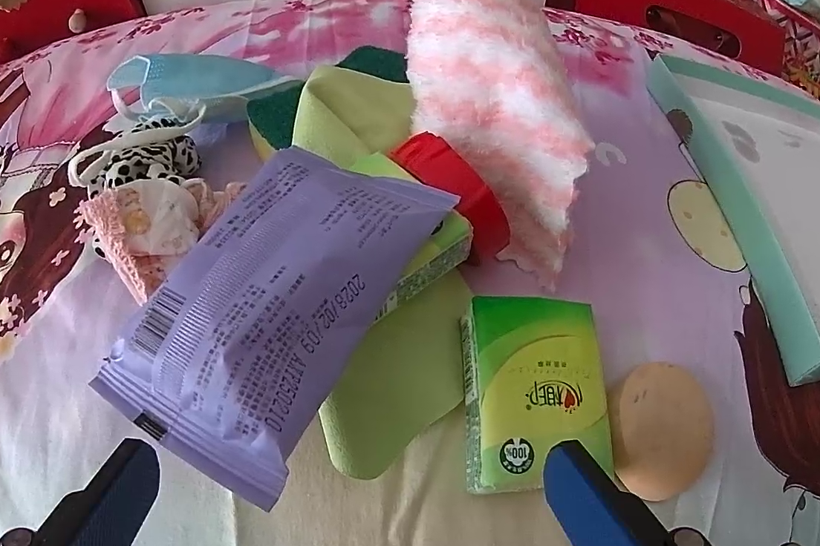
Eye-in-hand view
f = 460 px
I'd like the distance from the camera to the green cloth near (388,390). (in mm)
145
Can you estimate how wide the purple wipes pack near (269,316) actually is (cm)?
5.1
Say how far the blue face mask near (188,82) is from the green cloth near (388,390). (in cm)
18.0
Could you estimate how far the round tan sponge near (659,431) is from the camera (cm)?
12.9
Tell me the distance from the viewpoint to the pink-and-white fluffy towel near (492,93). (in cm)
14.6
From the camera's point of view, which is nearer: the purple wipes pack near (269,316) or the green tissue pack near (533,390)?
purple wipes pack
